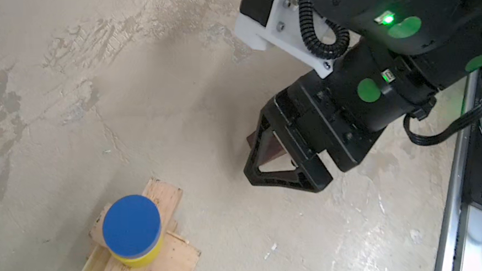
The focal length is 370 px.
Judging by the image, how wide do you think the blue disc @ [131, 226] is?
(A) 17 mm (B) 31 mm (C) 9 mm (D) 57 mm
B
